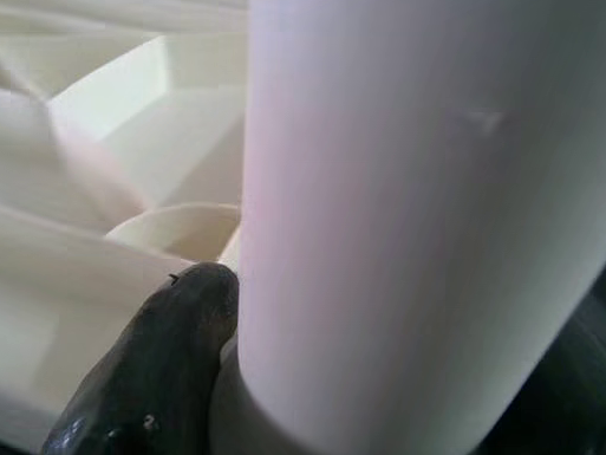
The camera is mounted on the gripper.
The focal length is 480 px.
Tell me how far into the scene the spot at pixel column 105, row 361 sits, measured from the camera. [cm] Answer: 6.2 cm
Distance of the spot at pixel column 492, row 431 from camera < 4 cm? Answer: No
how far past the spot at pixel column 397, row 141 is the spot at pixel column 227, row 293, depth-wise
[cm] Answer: 2.6 cm
